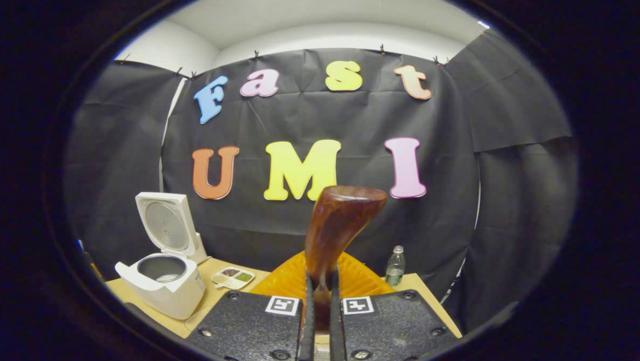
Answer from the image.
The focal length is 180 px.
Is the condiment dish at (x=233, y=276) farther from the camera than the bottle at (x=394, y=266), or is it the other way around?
The condiment dish.

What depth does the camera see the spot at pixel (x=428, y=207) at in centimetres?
Approx. 68.6 centimeters.

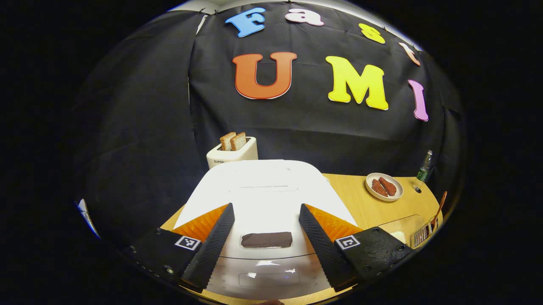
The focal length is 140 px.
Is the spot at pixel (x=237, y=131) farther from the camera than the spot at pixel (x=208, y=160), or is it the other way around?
The spot at pixel (x=237, y=131).

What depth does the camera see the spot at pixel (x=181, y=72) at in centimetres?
Approx. 49.4 centimeters.

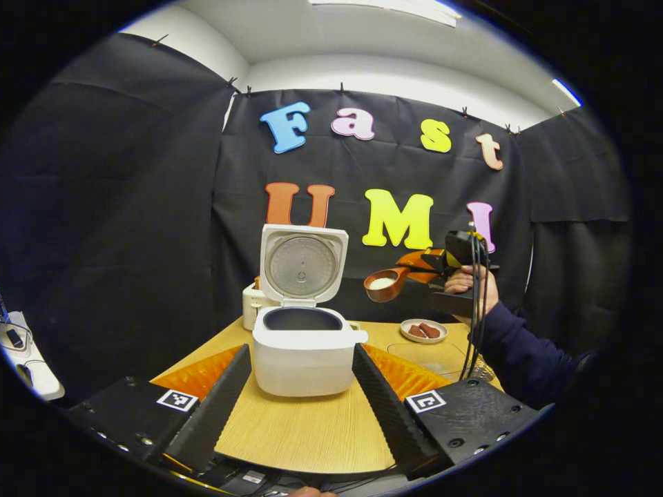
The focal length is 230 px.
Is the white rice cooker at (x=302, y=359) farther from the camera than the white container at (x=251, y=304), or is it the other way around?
The white container.

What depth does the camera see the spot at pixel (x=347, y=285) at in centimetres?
Approx. 99.2 centimeters.

